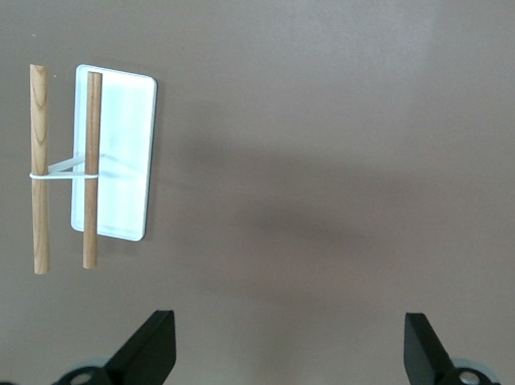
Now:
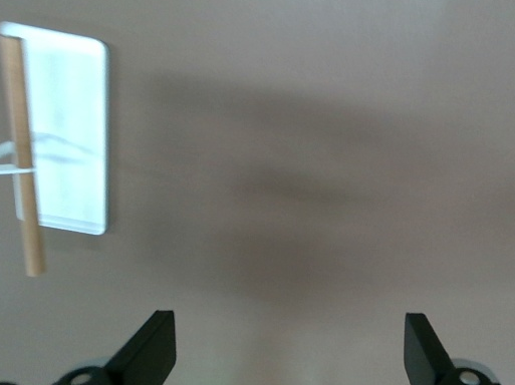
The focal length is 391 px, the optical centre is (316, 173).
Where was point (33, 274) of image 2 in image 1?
[88, 265]
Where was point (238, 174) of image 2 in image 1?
[258, 188]
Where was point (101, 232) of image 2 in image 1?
[139, 238]
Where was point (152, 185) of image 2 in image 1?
[185, 198]
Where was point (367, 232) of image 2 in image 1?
[369, 238]
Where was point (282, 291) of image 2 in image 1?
[294, 294]
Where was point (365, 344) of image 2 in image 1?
[369, 347]
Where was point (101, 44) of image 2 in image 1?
[153, 80]
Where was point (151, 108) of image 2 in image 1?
[188, 132]
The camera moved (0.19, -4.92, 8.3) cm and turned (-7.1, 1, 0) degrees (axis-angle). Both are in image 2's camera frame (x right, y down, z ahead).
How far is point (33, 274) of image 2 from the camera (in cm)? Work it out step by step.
In image 1: (88, 265)
Lens distortion: small
Corrected for the turn = (88, 265) rotated by (7.1, -1, 0) degrees = (84, 216)
Disparity in y = 216 − 274 = -58 px
Pixels from centre = 216 − 173 = 43 px
Depth = (focal length × move down − pixels from centre × move ahead) ÷ disparity = (391 × (-4.92) − 43 × 8.3) ÷ (-58) = (-1923.72 − 356.9) ÷ (-58) = -2280.62 ÷ (-58) = 39.3 cm
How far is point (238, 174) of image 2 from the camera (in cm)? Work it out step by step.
In image 1: (258, 188)
Lens distortion: small
Corrected for the turn = (258, 188) rotated by (7.1, -1, 0) degrees = (251, 139)
Disparity in y = 139 − 174 = -35 px
Pixels from centre = 139 − 173 = -34 px
Depth = (focal length × move down − pixels from centre × move ahead) ÷ disparity = (391 × (-4.92) − (-34) × 8.3) ÷ (-35) = (-1923.72 − (-282.2)) ÷ (-35) = -1641.52 ÷ (-35) = 46.9 cm
